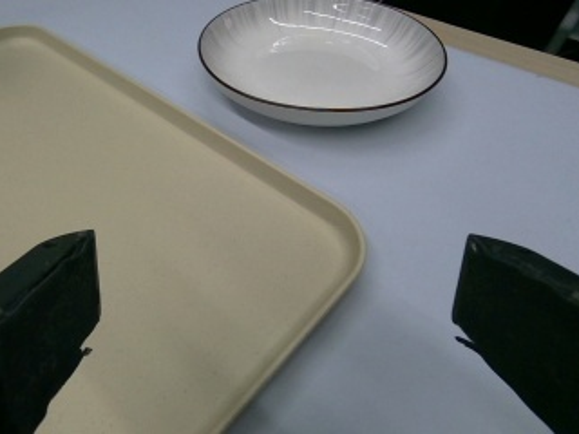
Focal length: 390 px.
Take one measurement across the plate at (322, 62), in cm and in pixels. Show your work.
True size ≈ 17.2 cm
Edge pixels: (201, 63), (446, 63)
Size in the image = 446 - 201 = 245 px
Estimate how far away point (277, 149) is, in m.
0.26
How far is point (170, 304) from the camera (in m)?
0.18
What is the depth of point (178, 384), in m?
0.16
